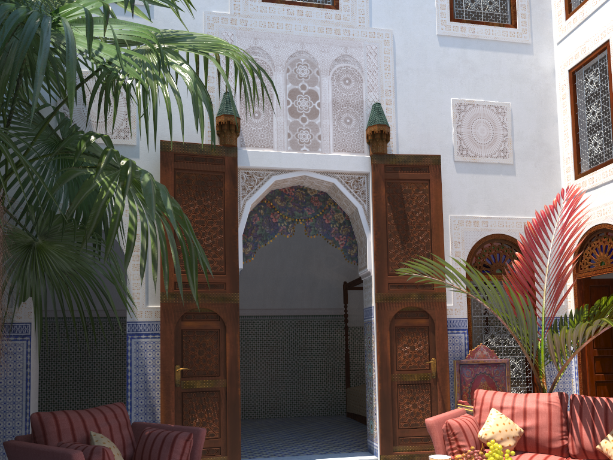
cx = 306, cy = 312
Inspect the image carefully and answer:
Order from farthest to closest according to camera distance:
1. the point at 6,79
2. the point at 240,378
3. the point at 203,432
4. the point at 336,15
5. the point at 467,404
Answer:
the point at 240,378 → the point at 336,15 → the point at 467,404 → the point at 203,432 → the point at 6,79

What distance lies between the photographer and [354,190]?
14.0 ft

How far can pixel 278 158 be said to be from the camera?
415 centimetres

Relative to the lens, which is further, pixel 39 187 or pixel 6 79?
pixel 39 187

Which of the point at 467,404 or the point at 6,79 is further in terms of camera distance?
the point at 467,404

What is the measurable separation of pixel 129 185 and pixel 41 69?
2.10 feet

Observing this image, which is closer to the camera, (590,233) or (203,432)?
(203,432)

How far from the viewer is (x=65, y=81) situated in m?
3.60

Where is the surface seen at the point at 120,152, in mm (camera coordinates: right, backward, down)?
(-1401, -3940, -1205)

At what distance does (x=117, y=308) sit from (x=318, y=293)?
2.55 m

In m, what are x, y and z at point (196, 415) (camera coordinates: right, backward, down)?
(-0.80, -3.82, 0.75)

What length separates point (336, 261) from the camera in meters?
7.07

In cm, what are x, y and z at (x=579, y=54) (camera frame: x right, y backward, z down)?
(229, -440, -217)

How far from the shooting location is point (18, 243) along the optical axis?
136 inches

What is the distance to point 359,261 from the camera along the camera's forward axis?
4.48 m

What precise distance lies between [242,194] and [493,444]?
2606 millimetres

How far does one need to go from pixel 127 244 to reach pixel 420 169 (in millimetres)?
2404

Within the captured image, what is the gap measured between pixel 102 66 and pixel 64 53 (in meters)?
0.71

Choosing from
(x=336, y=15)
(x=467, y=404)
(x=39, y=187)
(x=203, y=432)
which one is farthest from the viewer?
(x=336, y=15)

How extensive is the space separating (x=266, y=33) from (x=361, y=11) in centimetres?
85

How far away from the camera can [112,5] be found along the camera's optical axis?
13.2 feet

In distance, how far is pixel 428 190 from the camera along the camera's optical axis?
427 centimetres

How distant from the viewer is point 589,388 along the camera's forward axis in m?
4.39
